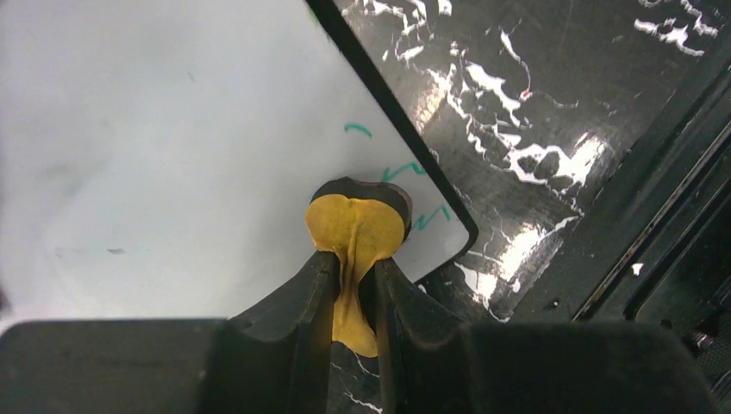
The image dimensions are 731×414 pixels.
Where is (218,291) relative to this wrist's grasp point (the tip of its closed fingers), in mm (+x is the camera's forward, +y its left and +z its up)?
(3, 55, -15)

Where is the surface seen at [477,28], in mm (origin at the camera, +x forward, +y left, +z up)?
(218, -70, 107)

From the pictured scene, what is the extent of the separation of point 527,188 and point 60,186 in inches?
8.28

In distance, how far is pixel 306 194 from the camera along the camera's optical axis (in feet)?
0.423

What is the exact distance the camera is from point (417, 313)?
0.081 metres

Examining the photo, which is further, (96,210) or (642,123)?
(642,123)

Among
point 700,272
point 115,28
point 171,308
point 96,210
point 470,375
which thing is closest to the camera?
point 470,375

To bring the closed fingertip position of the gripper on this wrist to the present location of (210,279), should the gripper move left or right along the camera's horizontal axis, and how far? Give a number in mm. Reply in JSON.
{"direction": "left", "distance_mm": 56}

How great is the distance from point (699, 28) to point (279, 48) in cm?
23.0

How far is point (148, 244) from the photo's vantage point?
0.123 meters

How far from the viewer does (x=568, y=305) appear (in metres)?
0.213

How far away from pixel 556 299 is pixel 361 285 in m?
0.145

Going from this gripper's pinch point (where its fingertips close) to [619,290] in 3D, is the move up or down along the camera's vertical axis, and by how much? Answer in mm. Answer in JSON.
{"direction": "down", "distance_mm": 26}

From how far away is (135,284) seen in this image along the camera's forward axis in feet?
0.437

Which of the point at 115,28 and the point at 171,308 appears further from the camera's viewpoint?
the point at 171,308

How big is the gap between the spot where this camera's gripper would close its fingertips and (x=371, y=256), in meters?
0.026

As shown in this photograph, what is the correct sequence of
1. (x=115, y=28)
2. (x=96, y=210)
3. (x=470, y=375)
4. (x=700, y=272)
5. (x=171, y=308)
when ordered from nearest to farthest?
1. (x=470, y=375)
2. (x=115, y=28)
3. (x=96, y=210)
4. (x=171, y=308)
5. (x=700, y=272)

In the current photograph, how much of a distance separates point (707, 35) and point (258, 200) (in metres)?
0.242

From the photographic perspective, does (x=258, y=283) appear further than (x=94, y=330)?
Yes

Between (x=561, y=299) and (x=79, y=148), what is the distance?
23.2cm

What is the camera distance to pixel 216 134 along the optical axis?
101mm

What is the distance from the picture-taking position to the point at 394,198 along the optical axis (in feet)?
0.406

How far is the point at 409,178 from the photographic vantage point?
132 mm

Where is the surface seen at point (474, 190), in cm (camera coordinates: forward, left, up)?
(21.9, -6.8, 1.2)

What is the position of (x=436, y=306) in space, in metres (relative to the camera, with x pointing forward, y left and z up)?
(0.087, -0.018, -0.022)

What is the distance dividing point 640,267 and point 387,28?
0.201m

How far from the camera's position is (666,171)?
0.202 meters
